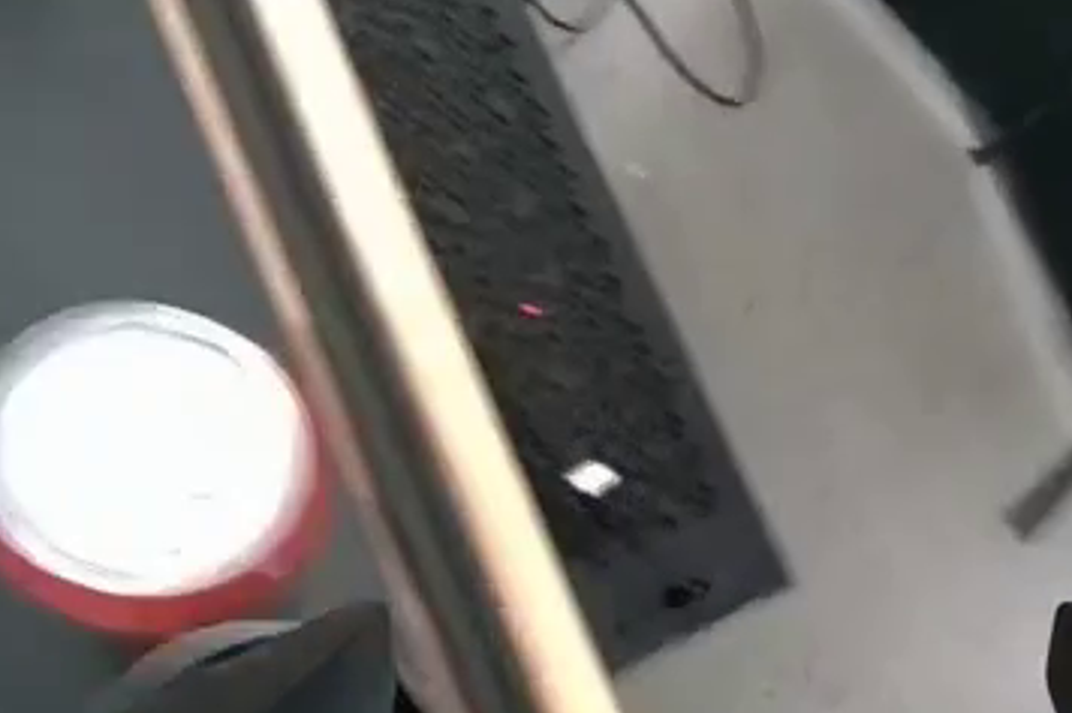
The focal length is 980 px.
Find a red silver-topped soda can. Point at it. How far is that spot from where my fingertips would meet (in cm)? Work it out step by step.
Where the fingertips would meet: pixel (721, 644), depth ~ 10.9 cm
Red silver-topped soda can: pixel (143, 446), depth ~ 17.4 cm
Ahead = object depth - fingertip depth = 17.4 - 10.9 = 6.5 cm
Right of the fingertips ~ -9.7 cm
Down from the fingertips ~ -2.4 cm
Straight-line distance = sqrt(ahead**2 + right**2 + down**2) = sqrt(6.5**2 + (-9.7)**2 + (-2.4)**2) = 11.9 cm
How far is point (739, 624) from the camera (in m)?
1.285
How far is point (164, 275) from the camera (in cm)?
30.4
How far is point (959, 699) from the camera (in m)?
1.383
